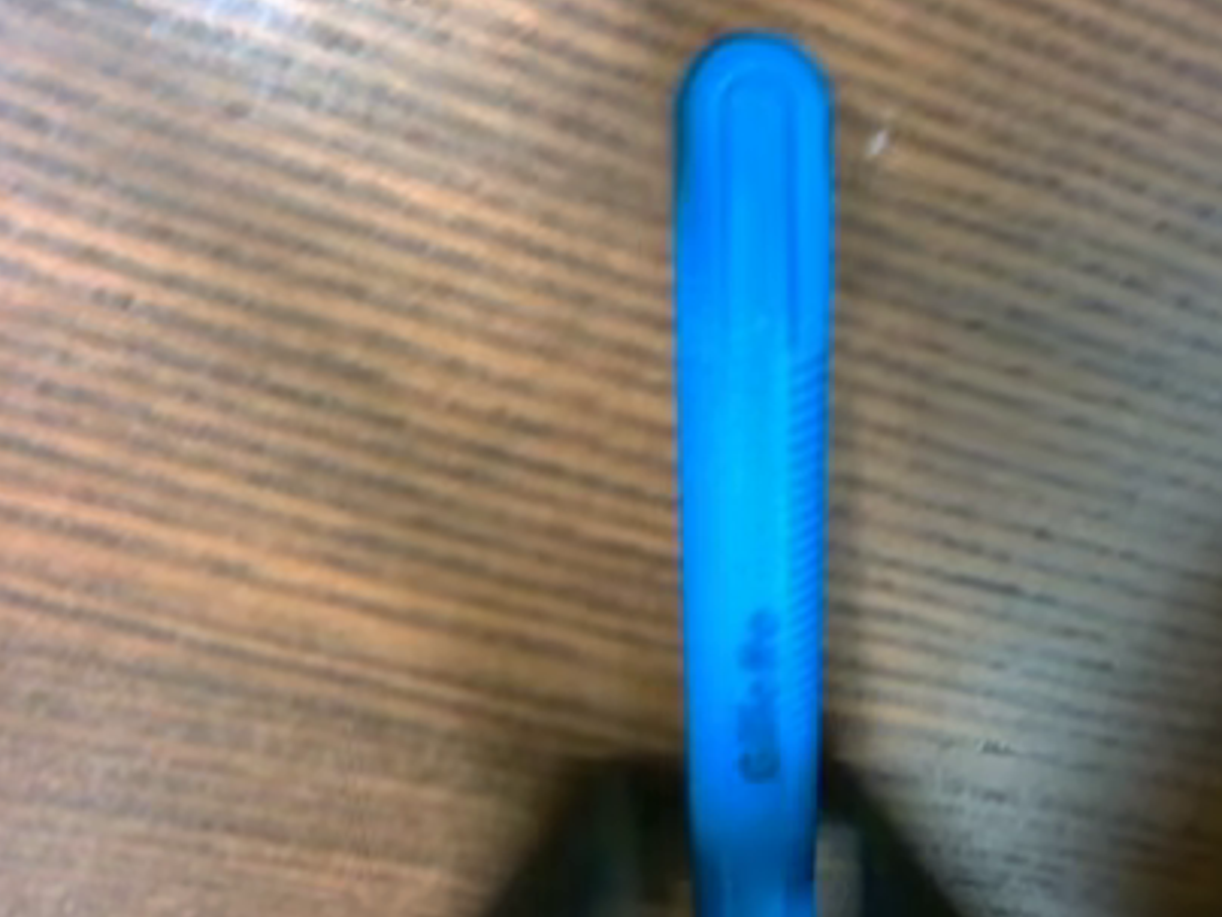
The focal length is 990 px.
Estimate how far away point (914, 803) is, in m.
0.102
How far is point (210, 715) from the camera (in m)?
0.091
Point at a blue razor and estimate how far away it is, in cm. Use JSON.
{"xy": [754, 110], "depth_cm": 6.2}
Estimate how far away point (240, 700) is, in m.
0.091
